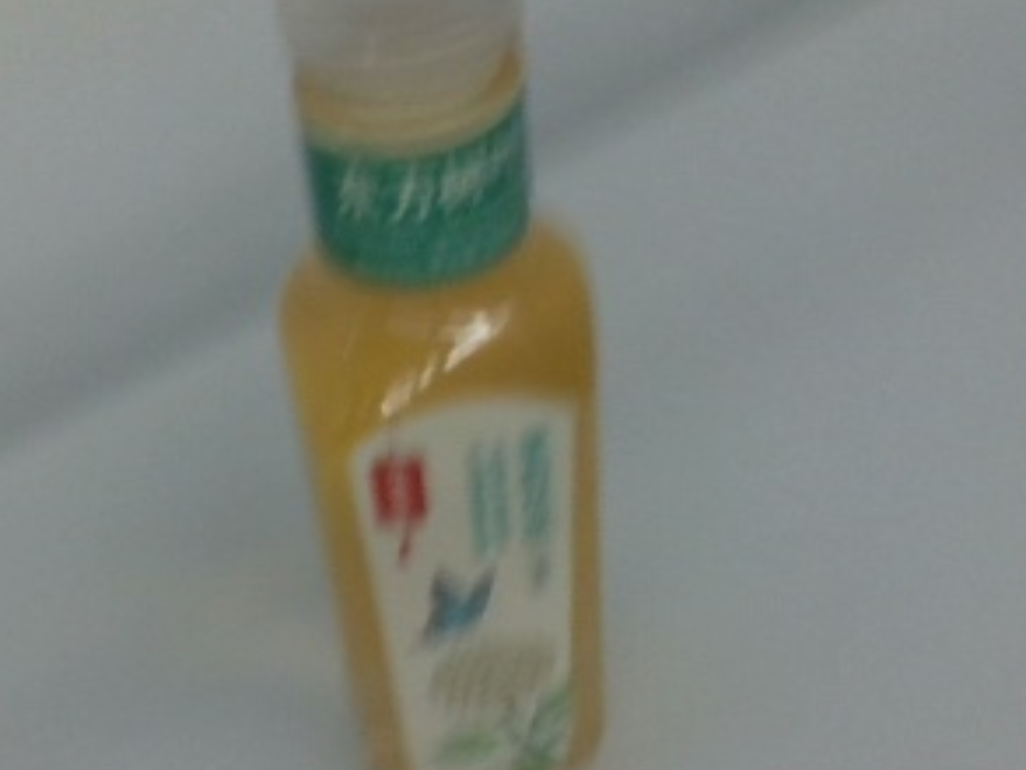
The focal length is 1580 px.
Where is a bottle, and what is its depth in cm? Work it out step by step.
Pixel: (435, 299)
Edges: (284, 352), (589, 309)
Span in pixels = sqrt((589 - 284)^2 + (352 - 309)^2) = 308 px
Physical span ≈ 5.9 cm
Depth = focal length * physical span / span in pixels = 1580 * 5.9 / 308 = 30.3 cm
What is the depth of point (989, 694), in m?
0.39
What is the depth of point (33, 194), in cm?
50.6
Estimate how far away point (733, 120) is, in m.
0.56
